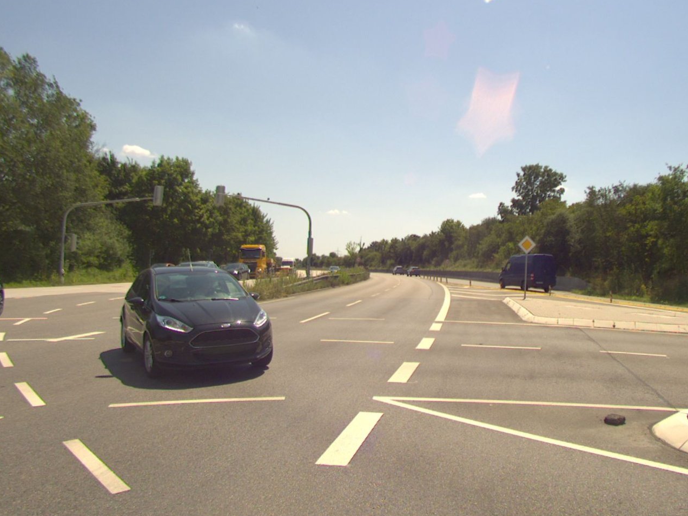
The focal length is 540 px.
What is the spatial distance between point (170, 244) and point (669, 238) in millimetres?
47153

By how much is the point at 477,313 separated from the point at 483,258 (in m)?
50.1

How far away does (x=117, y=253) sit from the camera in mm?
49377

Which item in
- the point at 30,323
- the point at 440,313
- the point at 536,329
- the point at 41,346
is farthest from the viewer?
the point at 440,313

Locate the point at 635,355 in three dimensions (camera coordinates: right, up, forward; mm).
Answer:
(5239, -1698, 9288)

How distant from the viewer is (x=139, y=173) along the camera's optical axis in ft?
190

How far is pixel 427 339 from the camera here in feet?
37.3

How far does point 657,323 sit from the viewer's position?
13.7 m

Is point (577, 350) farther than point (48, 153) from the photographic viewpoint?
No

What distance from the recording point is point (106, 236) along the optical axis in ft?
167

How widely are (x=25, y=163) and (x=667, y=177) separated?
4108cm

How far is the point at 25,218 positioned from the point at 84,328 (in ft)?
92.4

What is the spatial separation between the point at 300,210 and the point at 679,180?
2451 cm

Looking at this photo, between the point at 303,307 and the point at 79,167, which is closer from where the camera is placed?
the point at 303,307

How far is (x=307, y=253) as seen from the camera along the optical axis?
36568 millimetres

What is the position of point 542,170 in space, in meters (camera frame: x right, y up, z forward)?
(25.29, 10.86, 66.61)

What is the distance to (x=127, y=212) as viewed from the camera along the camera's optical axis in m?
56.6

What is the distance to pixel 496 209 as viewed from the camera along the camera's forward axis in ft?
222

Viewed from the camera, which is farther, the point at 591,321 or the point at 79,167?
the point at 79,167

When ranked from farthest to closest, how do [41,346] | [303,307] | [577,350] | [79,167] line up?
[79,167] > [303,307] > [41,346] > [577,350]

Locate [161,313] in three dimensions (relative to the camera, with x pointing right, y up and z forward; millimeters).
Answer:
(-2637, -797, 8138)

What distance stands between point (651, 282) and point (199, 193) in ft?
150

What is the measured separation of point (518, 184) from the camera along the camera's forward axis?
67.7 m
